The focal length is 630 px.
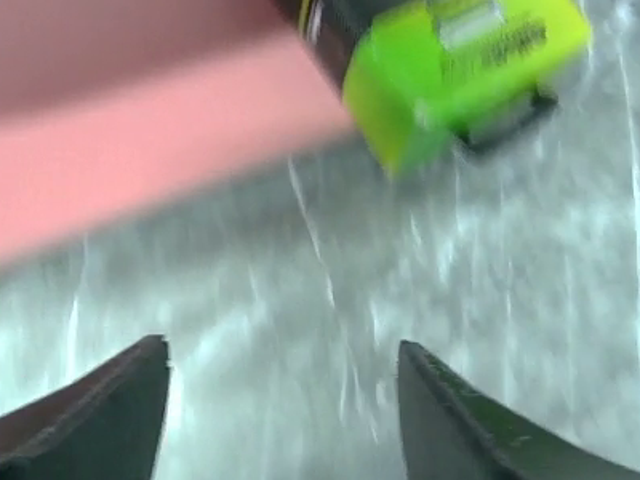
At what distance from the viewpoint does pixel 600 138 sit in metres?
0.370

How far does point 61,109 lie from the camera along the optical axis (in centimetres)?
30.0

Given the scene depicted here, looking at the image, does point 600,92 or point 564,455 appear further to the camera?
point 600,92

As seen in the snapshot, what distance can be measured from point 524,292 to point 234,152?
6.56 inches

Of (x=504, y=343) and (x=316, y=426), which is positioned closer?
(x=316, y=426)

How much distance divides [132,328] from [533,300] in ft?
0.676

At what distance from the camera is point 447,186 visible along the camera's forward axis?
34.5 cm

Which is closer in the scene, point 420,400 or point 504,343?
point 420,400

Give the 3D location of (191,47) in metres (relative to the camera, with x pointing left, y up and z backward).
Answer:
(0.065, 0.097, -0.320)

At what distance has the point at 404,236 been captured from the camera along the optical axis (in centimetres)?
33.2

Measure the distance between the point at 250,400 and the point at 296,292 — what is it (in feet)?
0.192

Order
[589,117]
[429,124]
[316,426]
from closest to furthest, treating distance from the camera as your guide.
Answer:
[429,124] → [316,426] → [589,117]

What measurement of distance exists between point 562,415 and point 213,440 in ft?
0.572

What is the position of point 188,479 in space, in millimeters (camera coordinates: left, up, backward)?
(60, -109, -279)

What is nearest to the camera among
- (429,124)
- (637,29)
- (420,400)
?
(420,400)

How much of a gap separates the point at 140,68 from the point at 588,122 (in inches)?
9.96

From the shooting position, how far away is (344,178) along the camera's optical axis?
0.338 m

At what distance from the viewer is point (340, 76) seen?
0.299 metres

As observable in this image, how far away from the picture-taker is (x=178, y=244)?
0.313 metres

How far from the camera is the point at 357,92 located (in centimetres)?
29.4

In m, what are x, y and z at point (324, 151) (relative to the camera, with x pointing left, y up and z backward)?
(-0.002, 0.047, -0.340)

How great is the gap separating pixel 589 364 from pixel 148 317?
226 mm

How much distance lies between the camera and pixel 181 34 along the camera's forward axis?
0.321m
